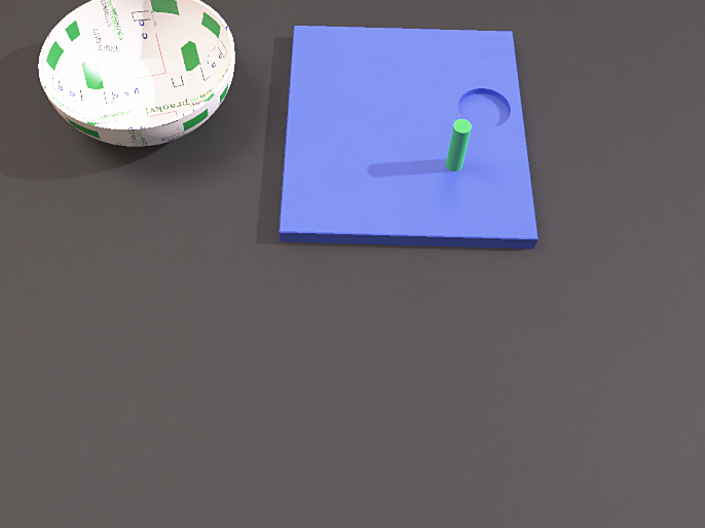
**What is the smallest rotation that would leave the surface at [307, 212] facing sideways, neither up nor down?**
90°

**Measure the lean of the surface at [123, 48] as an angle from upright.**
46°

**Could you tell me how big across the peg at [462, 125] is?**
0.3 inches

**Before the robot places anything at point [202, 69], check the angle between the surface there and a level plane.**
41°

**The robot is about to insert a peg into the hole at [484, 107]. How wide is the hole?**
1.1 inches

